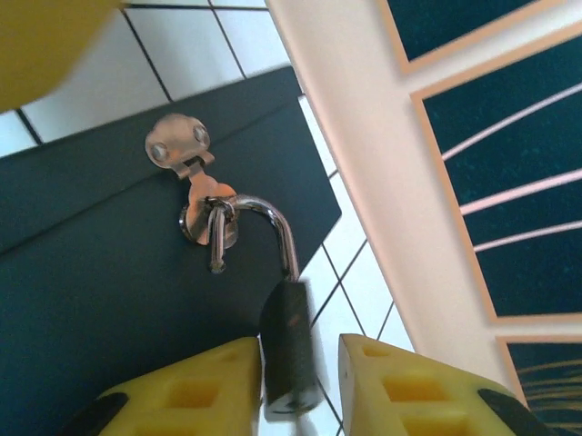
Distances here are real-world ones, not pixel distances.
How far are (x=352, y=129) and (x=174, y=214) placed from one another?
0.40 metres

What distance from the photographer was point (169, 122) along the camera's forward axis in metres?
0.09

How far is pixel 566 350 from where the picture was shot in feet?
1.50

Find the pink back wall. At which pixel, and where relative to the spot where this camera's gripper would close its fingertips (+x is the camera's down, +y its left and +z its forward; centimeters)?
(382, 182), offset (-8.6, -11.7, 37.3)

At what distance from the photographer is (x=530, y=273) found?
0.44m

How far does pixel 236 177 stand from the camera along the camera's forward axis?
0.11 meters

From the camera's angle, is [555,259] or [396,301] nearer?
[555,259]

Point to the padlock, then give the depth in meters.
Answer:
[289, 350], 0.079 meters

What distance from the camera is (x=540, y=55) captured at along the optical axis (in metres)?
0.34

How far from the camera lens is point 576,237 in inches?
15.68

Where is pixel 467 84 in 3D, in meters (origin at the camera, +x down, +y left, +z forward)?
(-0.147, -0.190, 0.381)

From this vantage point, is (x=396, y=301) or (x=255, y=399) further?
(x=396, y=301)

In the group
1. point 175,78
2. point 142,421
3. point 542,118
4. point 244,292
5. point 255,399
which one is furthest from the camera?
point 542,118

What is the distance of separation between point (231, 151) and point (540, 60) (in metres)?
0.38

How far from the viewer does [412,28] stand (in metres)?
0.38

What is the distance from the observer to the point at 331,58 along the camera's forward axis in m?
0.43

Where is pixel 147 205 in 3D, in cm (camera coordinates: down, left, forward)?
(-0.4, 3.4, 8.4)

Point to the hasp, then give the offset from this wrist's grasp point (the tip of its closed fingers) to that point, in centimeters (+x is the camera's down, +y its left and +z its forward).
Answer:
(178, 145), offset (-5.4, 3.1, 0.0)

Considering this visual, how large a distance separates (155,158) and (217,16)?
0.30 metres

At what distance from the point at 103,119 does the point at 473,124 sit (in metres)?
0.36
